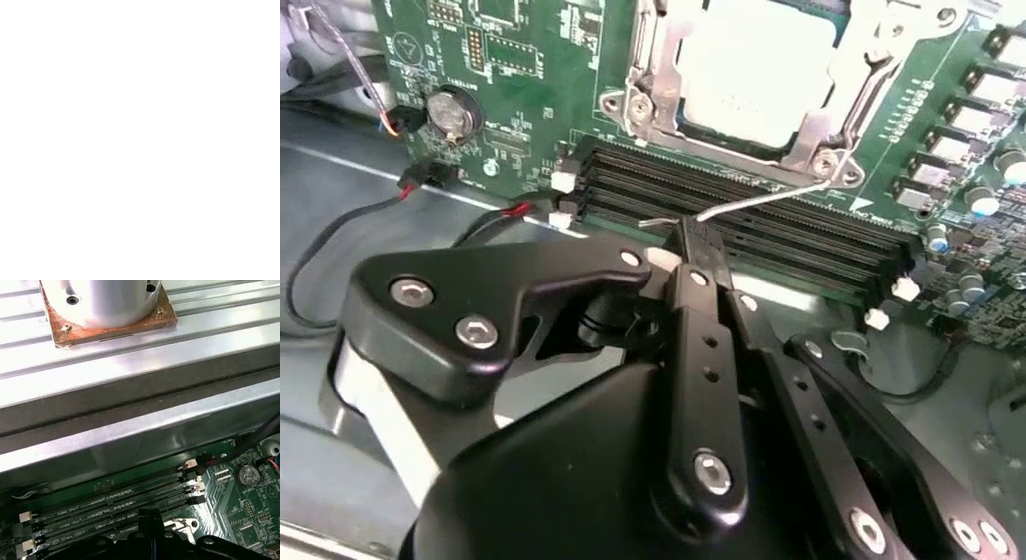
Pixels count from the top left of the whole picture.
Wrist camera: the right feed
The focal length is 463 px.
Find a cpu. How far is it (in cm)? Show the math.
Location: (759, 60)
Endpoints: (682, 52), (827, 89)
Size in pixels = √((827 - 682)² + (89 - 52)²) = 150 px
True size ≈ 4.8 cm
Distance = focal length · true size / size in pixels = 463 · 4.8 / 150 = 14.8 cm
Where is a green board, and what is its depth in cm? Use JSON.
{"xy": [514, 70], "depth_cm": 17.5}
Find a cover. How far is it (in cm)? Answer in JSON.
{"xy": [666, 80], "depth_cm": 15.6}
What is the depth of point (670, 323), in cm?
10.0
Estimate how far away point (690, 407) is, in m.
0.07
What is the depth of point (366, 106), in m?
0.23
